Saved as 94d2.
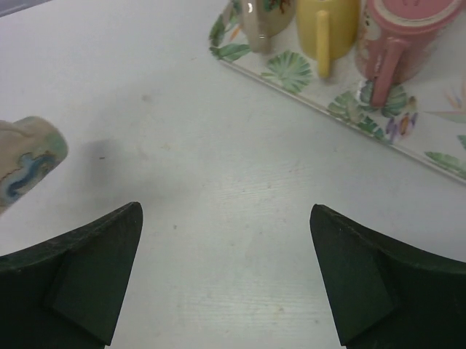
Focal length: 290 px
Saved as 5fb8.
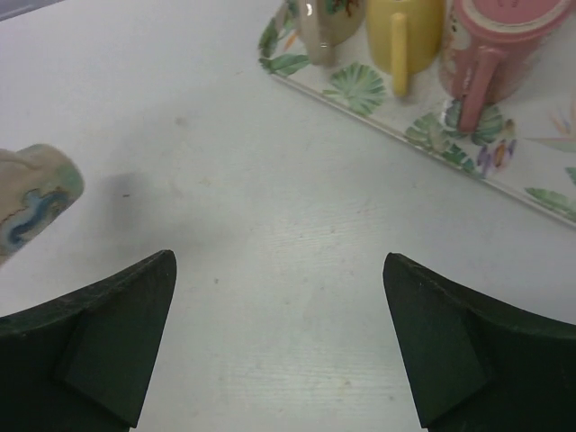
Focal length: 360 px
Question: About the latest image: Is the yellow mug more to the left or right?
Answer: right

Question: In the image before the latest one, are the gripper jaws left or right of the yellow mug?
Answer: left

